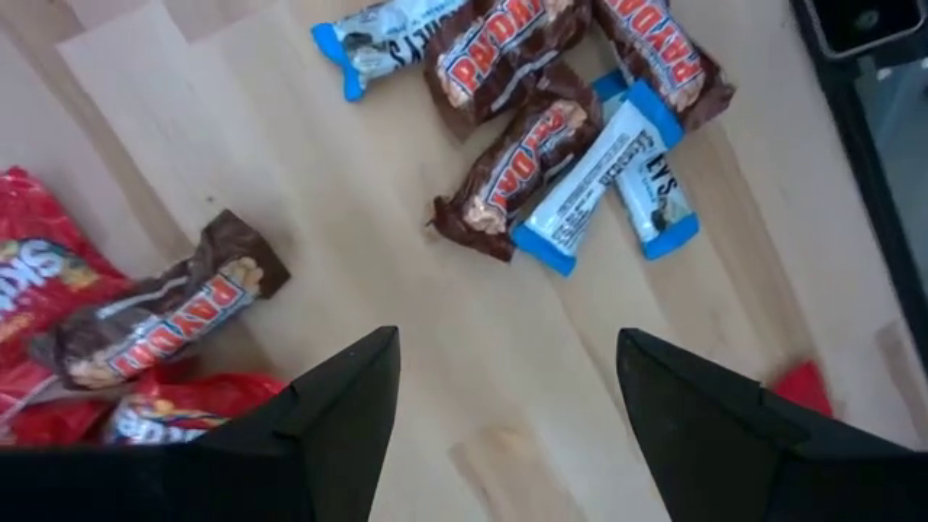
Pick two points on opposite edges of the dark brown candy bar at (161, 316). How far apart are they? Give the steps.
Actual span ~ 3.2 cm
Edge pixels: (139, 282), (183, 348)
Apparent span = sqrt((183 - 139)**2 + (348 - 282)**2) = 79 px
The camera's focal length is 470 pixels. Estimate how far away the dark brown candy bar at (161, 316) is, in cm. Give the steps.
Depth = focal length * actual span / apparent span = 470 * 3.2 / 79 = 19.0 cm
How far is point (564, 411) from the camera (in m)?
0.24
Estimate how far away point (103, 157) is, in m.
0.19
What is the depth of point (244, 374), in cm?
20.0
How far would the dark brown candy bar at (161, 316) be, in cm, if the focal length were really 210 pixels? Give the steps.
Depth = focal length * actual span / apparent span = 210 * 3.2 / 79 = 8.5 cm
